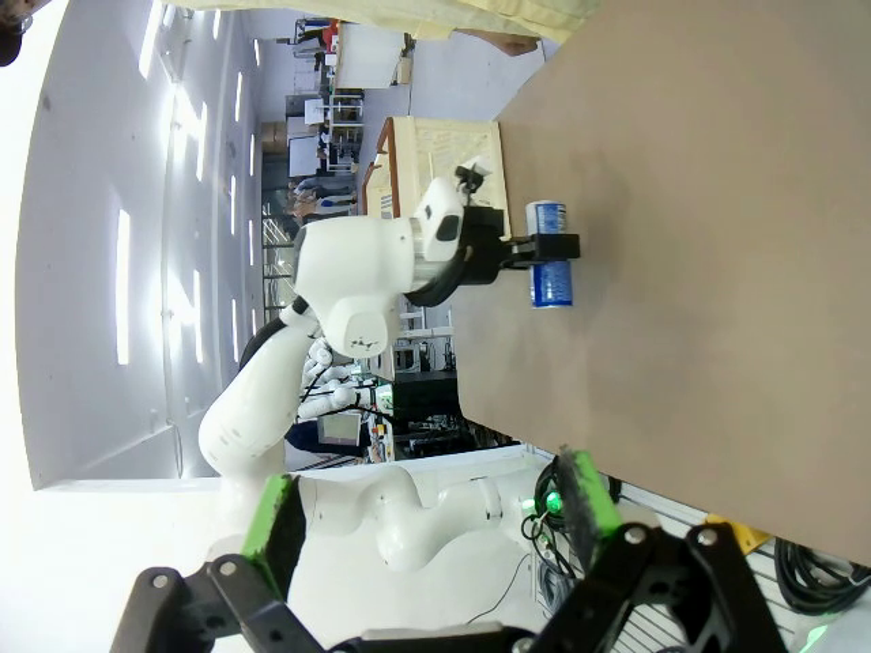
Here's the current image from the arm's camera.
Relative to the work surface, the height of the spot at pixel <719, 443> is 0.0 centimetres.
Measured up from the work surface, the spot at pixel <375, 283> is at 28.3 centimetres.
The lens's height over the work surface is 36.3 centimetres.
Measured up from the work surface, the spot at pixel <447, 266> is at 20.5 centimetres.
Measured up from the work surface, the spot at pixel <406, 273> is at 25.0 centimetres.
